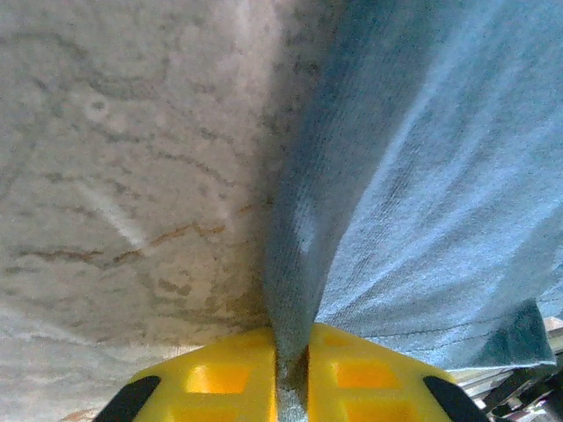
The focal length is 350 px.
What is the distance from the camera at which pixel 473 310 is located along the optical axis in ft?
0.442

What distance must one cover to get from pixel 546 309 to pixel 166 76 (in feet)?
0.679

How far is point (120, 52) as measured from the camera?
0.127 ft

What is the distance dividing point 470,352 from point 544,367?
0.182 metres

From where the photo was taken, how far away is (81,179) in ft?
0.151

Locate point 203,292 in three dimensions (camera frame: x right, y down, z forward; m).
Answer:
(-0.017, 0.016, 0.069)

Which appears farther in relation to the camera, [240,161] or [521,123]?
[521,123]

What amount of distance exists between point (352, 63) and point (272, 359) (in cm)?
5.7

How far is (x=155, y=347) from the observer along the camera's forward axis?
0.074 metres

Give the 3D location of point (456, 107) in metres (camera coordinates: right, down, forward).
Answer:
(0.033, -0.020, 0.066)

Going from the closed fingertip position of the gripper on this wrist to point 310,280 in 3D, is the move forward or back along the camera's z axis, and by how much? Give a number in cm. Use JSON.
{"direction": "back", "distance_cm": 1.9}

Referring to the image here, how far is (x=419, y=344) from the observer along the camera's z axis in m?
0.133

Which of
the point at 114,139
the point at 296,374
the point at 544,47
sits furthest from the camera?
the point at 296,374

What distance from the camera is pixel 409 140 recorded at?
0.218 feet

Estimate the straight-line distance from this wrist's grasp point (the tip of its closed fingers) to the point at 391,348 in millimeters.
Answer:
51

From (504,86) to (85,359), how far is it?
0.326ft

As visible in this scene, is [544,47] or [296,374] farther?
[296,374]

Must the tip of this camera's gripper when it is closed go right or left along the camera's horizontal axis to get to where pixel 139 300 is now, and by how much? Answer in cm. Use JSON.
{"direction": "left", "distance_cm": 2.9}

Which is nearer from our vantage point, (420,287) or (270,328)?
(270,328)

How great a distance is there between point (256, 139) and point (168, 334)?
0.155 feet

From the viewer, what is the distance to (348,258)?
3.21 inches

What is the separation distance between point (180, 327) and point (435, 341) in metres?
0.109

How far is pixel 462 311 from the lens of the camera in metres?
0.130

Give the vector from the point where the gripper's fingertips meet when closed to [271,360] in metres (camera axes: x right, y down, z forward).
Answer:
(-0.004, -0.005, -0.024)

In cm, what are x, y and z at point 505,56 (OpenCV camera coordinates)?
(4.1, -2.9, 6.3)

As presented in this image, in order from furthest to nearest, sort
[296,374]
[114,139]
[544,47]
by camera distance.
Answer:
1. [296,374]
2. [544,47]
3. [114,139]

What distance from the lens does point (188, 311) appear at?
71mm
